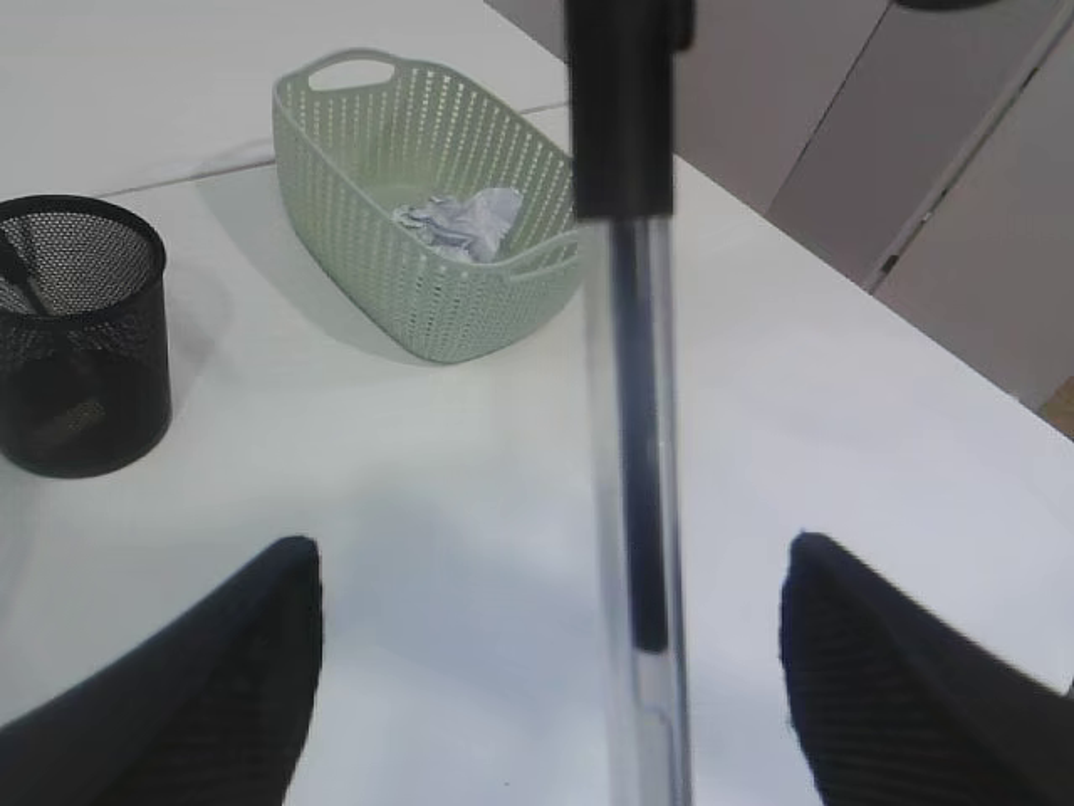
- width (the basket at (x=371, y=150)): 226 mm.
